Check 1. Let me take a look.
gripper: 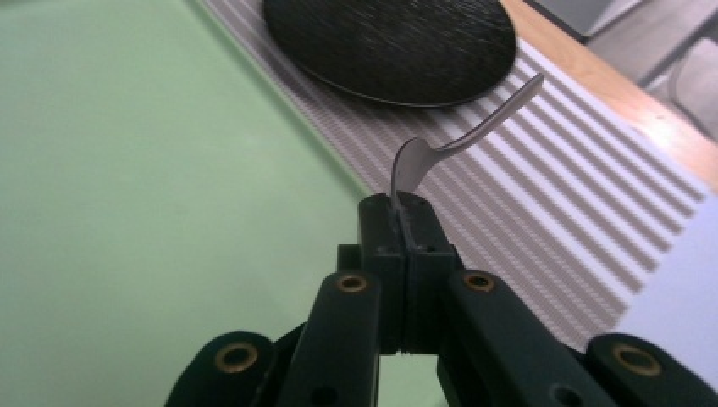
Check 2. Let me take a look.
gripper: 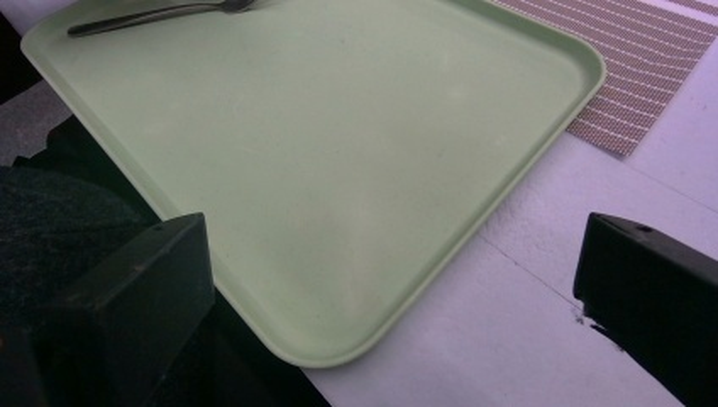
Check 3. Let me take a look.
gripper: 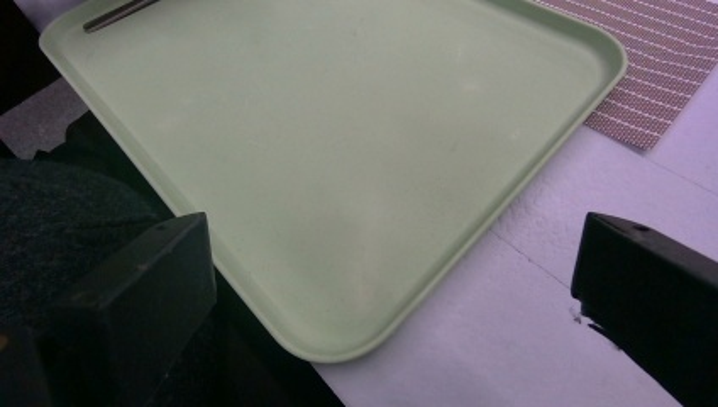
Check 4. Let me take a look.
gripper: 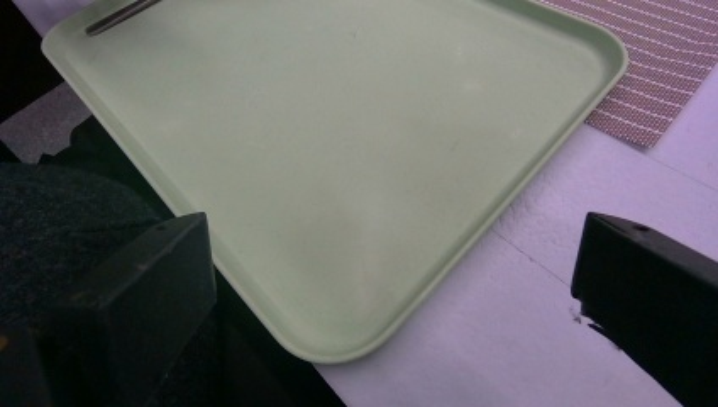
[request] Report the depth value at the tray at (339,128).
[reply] ~9.2 in
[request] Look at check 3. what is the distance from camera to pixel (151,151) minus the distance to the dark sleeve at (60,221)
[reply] ~1.8 in
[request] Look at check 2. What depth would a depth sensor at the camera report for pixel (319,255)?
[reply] ~7.6 in
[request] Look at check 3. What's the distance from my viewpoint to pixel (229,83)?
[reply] ~10.5 in
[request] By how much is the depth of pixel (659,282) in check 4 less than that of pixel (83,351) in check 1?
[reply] 3.7 in
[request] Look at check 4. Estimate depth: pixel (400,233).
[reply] ~7.6 in
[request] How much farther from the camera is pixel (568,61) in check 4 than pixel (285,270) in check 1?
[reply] 1.6 in
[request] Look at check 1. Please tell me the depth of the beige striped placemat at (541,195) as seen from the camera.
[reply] ~9.8 in
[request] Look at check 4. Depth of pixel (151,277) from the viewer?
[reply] ~2.6 in
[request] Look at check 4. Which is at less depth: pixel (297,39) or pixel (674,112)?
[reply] Pixel (674,112)
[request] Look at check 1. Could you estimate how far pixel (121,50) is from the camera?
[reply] ~9.9 in
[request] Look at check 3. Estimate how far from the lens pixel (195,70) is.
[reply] ~10.9 in
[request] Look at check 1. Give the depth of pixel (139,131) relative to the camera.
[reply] ~8.7 in
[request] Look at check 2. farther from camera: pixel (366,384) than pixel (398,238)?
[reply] No
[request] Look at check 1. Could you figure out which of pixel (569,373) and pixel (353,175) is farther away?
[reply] Pixel (353,175)
